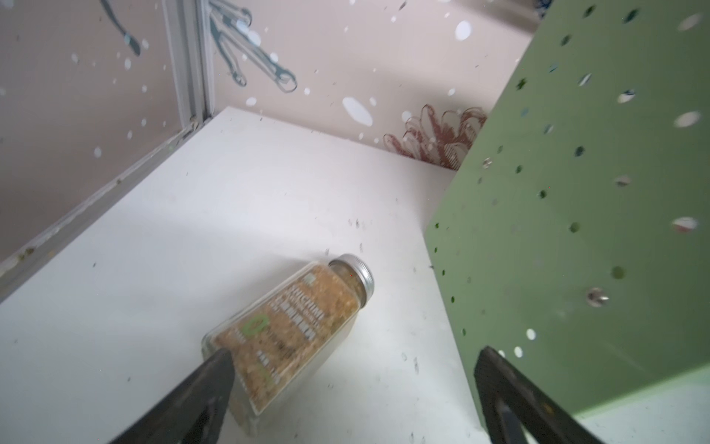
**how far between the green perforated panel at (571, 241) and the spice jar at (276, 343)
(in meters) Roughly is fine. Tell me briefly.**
~0.18 meters

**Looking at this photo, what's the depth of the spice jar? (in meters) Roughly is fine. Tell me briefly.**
The depth is 0.14 meters.

